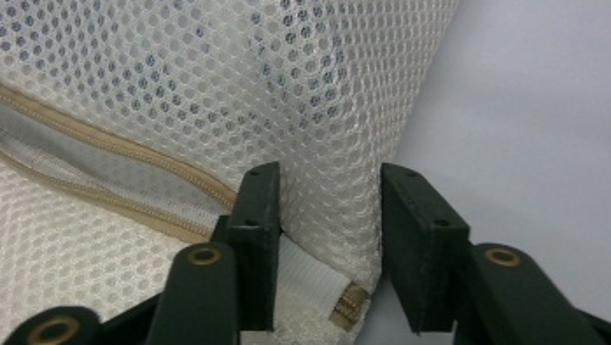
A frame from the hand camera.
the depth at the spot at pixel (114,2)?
roughly 9.3 centimeters

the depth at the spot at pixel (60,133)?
roughly 13.2 centimeters

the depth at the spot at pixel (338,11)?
roughly 9.2 centimeters

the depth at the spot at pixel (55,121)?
roughly 12.5 centimeters

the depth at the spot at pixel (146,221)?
roughly 12.3 centimeters

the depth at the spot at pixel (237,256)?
roughly 7.4 centimeters

